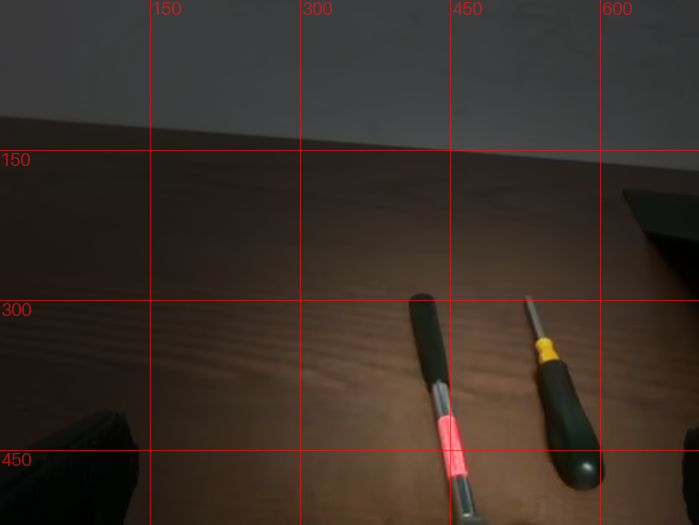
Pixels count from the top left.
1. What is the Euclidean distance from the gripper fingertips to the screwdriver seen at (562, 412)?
About 0.222 meters
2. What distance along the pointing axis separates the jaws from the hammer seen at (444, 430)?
About 0.144 meters
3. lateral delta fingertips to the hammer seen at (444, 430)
Right: 0.016 meters
